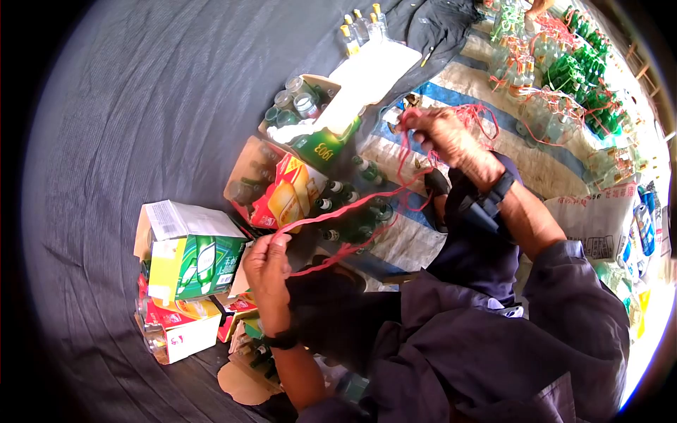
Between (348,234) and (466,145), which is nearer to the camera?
(466,145)

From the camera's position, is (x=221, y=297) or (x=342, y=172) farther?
(x=342, y=172)

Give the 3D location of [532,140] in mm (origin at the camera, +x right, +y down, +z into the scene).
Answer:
(800, -321, 688)

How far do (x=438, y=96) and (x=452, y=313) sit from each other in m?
0.92

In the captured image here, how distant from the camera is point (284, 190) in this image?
738 mm

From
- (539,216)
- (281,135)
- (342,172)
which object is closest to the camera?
(539,216)

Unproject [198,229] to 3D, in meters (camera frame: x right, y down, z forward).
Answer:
(-0.468, 0.055, 0.538)

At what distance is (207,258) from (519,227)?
809 millimetres

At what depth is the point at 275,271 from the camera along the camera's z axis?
0.947 ft

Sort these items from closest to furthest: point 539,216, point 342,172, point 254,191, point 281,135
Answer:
1. point 539,216
2. point 281,135
3. point 254,191
4. point 342,172

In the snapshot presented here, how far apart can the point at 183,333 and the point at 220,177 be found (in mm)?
624

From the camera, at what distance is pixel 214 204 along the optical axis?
2.610 feet

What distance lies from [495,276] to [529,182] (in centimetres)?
63.7

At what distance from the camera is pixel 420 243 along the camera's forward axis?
0.80 m

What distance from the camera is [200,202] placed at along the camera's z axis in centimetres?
71.1

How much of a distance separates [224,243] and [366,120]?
77.5 cm

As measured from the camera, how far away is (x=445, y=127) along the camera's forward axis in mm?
278

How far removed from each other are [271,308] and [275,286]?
3.6 cm

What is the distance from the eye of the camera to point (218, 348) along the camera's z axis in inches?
25.74

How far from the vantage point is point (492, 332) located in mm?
222

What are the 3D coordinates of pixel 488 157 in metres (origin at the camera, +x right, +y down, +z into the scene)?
(0.199, -0.080, 0.269)

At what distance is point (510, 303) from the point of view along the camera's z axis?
34.7 centimetres

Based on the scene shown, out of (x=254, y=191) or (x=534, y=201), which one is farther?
(x=254, y=191)
